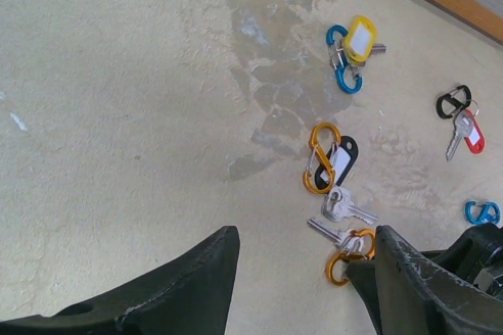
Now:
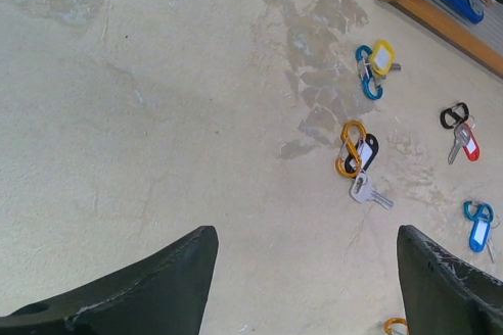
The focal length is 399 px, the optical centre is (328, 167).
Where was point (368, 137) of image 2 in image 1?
[344, 140]
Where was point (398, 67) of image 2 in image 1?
[382, 49]
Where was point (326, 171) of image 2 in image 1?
[291, 188]
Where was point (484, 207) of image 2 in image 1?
[489, 207]
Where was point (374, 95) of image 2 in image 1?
[351, 87]
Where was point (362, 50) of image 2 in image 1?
[334, 31]
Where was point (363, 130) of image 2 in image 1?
[337, 132]
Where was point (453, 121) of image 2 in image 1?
[452, 108]
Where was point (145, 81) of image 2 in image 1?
[26, 100]
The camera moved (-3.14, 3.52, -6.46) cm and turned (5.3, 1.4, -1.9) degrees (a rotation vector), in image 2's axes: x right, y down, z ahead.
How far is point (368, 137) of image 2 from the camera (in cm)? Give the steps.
Same point in image 1: (344, 140)
Lens distortion: small
Corrected for the turn = (344, 140) rotated by (-5.3, -1.4, 1.9) degrees = (334, 177)
Parallax in y = 177 − 137 = 40 px
Pixels from centre = 177 − 167 = 10 px
Depth = (focal length × move down − pixels from centre × move ahead) ÷ parallax = (399 × 3.52 − 10 × (-6.46)) ÷ 40 = (1404.48 − (-64.6)) ÷ 40 = 1469.08 ÷ 40 = 36.7 cm
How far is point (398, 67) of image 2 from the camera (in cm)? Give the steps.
Same point in image 1: (382, 49)
Lens distortion: small
Corrected for the turn = (382, 49) rotated by (-5.3, -1.4, 1.9) degrees = (374, 90)
Parallax in x = 374 − 398 = -24 px
Pixels from centre = 374 − 328 = 46 px
Depth = (focal length × move right − pixels from centre × move ahead) ÷ parallax = (399 × (-3.14) − 46 × (-6.46)) ÷ (-24) = (-1252.86 − (-297.16)) ÷ (-24) = -955.7 ÷ (-24) = 39.8 cm
